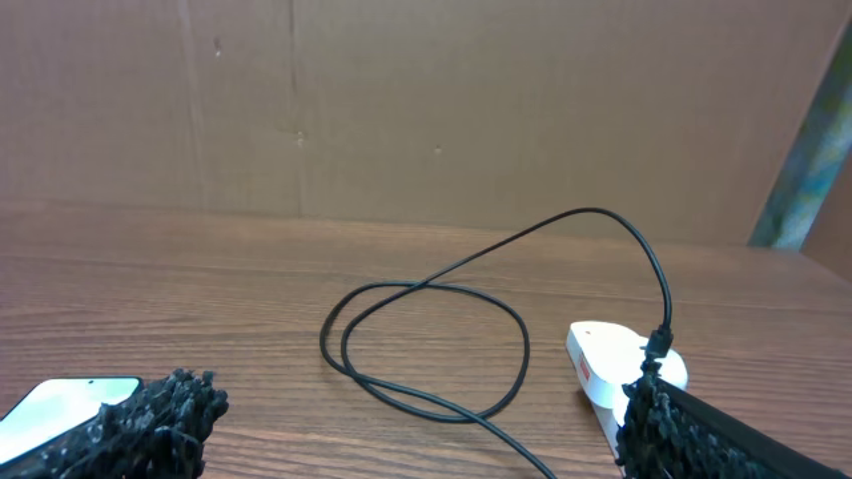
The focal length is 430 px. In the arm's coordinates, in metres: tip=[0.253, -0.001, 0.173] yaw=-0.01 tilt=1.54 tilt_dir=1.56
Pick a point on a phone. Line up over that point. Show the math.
Phone: at (60, 405)
Spot straight below the gripper: below the picture
Error right in the picture ≈ -0.244 m
Error up in the picture ≈ 0.149 m
Picture right, in the arm's axes = (cos(yaw), sin(yaw)) = (cos(-0.01), sin(-0.01)) = (1.000, -0.010)
Picture up, in the arm's axes = (-sin(yaw), cos(yaw)) = (0.010, 1.000)
Move = error right * picture right + error up * picture up = -0.244 * (1.000, -0.010) + 0.149 * (0.010, 1.000) = (-0.243, 0.151) m
New position = tip + move = (0.253, -0.001) + (-0.243, 0.151) = (0.010, 0.150) m
Length of the move = sqrt((-0.243)^2 + 0.151^2) = 0.286 m
Already lined up (within 0.02 m)? 0.286 >= 0.02, so no
